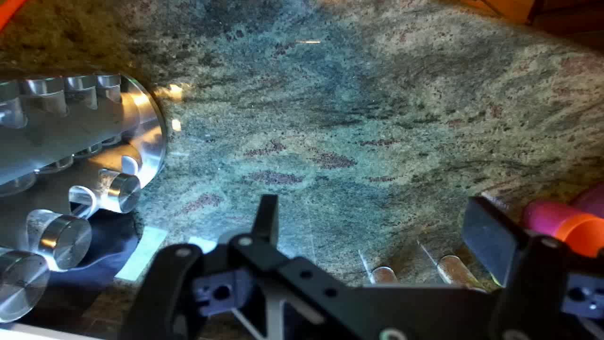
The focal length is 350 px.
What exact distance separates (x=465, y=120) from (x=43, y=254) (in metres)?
0.53

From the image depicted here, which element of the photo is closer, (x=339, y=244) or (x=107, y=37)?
(x=107, y=37)

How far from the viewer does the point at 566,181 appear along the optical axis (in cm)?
55.0

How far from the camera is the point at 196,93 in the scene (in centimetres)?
48.4

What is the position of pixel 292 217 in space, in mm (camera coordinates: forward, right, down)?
(549, -19, 74)

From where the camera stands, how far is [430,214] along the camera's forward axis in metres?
0.56

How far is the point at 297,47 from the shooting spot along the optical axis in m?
0.47

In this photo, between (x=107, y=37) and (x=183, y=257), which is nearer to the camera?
(x=183, y=257)

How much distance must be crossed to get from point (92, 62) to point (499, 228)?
52.1cm

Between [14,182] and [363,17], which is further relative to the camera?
[363,17]

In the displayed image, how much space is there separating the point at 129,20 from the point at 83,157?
196 mm

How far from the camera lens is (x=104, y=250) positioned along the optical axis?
1.611 ft

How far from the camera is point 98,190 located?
37.7 centimetres

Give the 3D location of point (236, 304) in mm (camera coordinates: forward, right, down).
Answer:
(116, -23, 45)

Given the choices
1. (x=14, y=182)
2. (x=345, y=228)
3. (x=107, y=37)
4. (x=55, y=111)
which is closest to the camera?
(x=14, y=182)

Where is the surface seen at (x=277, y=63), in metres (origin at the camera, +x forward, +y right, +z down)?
(0.477, -0.037, -0.148)

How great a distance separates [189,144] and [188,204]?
95mm

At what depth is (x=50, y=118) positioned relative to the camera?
0.30m

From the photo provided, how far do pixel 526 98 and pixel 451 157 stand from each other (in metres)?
0.13

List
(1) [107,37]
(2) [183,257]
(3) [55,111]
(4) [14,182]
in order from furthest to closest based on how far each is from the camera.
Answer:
(1) [107,37], (3) [55,111], (4) [14,182], (2) [183,257]

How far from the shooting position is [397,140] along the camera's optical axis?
0.52 m

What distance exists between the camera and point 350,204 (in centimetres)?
54.7

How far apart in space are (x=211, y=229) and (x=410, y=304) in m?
0.49
